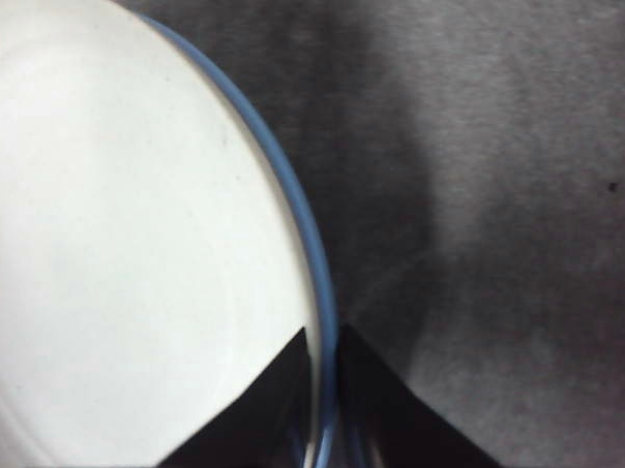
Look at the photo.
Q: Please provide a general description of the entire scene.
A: A large, round, white plate-like item with a blue edge fills the left side of the view. A dark grey surface with shadows occupies the right side, and the dark tips of a gripper are visible at the bottom.
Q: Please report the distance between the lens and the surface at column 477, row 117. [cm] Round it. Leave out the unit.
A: 13
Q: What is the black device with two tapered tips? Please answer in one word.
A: Gripper
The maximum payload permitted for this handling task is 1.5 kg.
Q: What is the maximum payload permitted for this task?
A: 1.5 kg
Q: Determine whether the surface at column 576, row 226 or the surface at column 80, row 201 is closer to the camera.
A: surface at column 576, row 226
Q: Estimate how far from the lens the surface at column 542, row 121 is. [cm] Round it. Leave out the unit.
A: 12
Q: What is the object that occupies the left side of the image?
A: It is a round, white, plate-like dish with a blue edge.
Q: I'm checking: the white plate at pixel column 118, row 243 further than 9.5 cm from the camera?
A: yes
